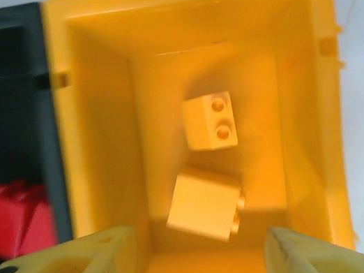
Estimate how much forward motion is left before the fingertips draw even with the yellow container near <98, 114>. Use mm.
About 59 millimeters along the axis.
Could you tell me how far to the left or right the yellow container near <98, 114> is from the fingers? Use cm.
Looks like 5.2 centimeters left.
